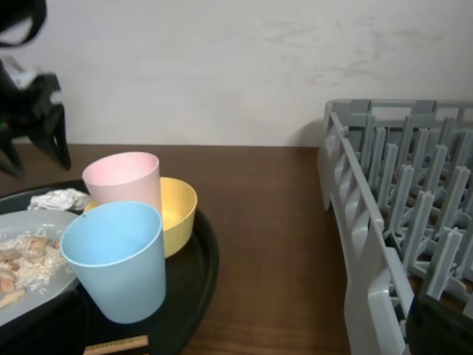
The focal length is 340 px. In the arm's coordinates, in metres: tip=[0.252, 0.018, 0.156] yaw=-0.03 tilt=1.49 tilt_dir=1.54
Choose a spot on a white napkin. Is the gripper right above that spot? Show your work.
White napkin: pixel (69, 199)
Spot straight below the gripper: below the image
Gap right in the image ≈ -0.232 m
Gap up in the image ≈ 0.300 m
Image right, in the arm's axes = (cos(yaw), sin(yaw)) = (cos(-0.03), sin(-0.03)) = (1.000, -0.030)
Image up, in the arm's axes = (-sin(yaw), cos(yaw)) = (0.030, 1.000)
Move = gap right × image right + gap up × image up = -0.232 × (1.000, -0.030) + 0.300 × (0.030, 1.000) = (-0.223, 0.307) m
Goal = tip + move = (0.252, 0.018) + (-0.223, 0.307) = (0.029, 0.325) m
Length of the move = √((-0.223)² + 0.307²) = 0.379 m
Lined up (within 0.02 m)? 0.379 ≥ 0.02, so no
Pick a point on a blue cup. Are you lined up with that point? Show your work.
Blue cup: pixel (113, 237)
Spot straight below the gripper: below the image
Gap right in the image ≈ -0.122 m
Gap up in the image ≈ 0.174 m
Image right, in the arm's axes = (cos(yaw), sin(yaw)) = (cos(-0.03), sin(-0.03)) = (1.000, -0.030)
Image up, in the arm's axes = (-sin(yaw), cos(yaw)) = (0.030, 1.000)
Move = gap right × image right + gap up × image up = -0.122 × (1.000, -0.030) + 0.174 × (0.030, 1.000) = (-0.117, 0.178) m
Goal = tip + move = (0.252, 0.018) + (-0.117, 0.178) = (0.135, 0.196) m
Length of the move = √((-0.117)² + 0.178²) = 0.213 m
Lined up (within 0.02 m)? 0.213 ≥ 0.02, so no
